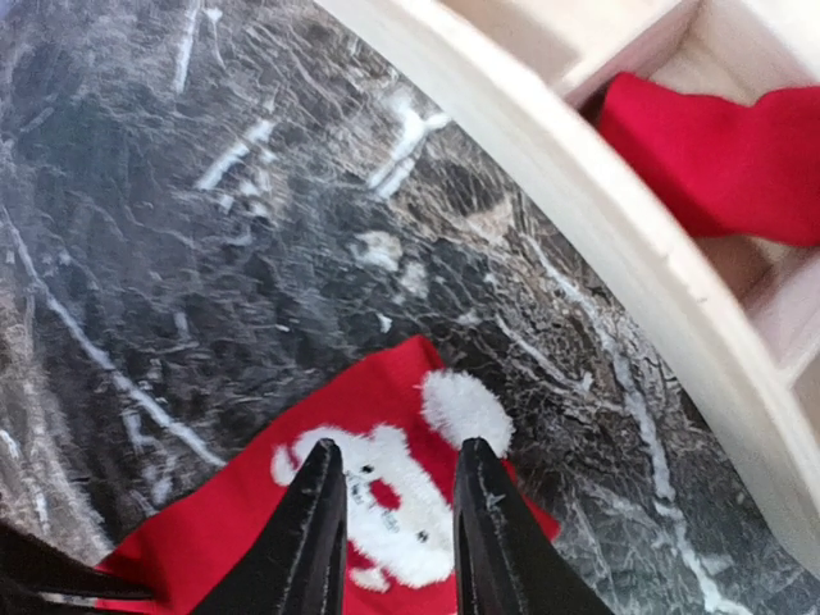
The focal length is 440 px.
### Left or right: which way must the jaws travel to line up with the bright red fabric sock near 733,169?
right

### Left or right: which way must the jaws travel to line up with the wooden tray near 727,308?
right

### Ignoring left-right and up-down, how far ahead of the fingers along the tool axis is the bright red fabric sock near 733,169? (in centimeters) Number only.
3.4

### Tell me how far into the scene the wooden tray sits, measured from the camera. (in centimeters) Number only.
6.2

